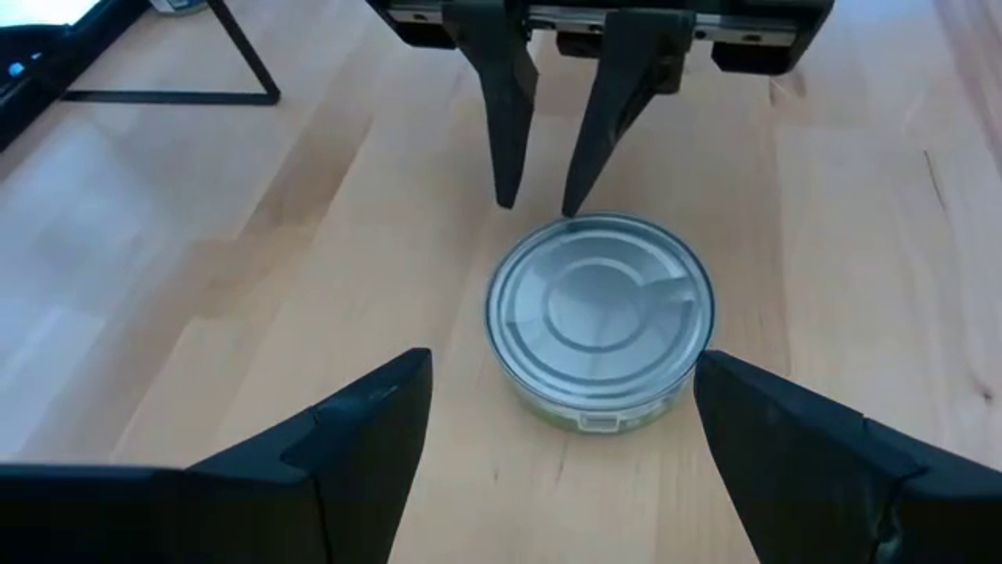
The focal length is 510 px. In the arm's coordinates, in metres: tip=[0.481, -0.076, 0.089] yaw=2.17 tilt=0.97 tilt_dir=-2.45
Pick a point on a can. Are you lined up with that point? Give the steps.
Can: pixel (600, 312)
Where the gripper would land if lowered vertically: (566, 488)
Offset right in the picture ≈ 0.017 m
Offset up in the picture ≈ 0.051 m
Picture right, in the arm's axes = (cos(yaw), sin(yaw)) = (cos(2.17), sin(2.17)) = (-0.564, 0.826)
Picture up, in the arm's axes = (-sin(yaw), cos(yaw)) = (-0.826, -0.564)
Move = offset right × picture right + offset up × picture up = 0.017 × (-0.564, 0.826) + 0.051 × (-0.826, -0.564) = (-0.052, -0.015) m
Goal = tip + move = (0.481, -0.076) + (-0.052, -0.015) = (0.429, -0.091) m
Distance to move = √((-0.052)² + (-0.015)²) = 0.054 m
Lined up (within 0.02 m)? 0.054 ≥ 0.02, so no
